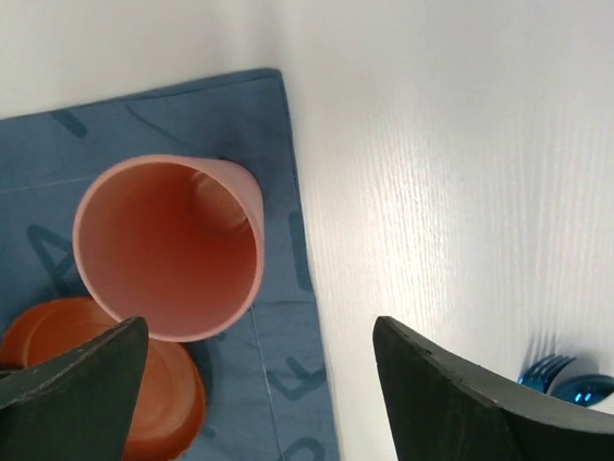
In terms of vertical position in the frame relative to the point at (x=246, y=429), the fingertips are further up.
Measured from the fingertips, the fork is 29 centimeters away.
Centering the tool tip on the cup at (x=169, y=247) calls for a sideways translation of 6 centimeters to the left.
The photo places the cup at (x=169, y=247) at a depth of 27 centimeters.
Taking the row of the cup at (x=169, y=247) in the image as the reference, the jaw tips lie below it.
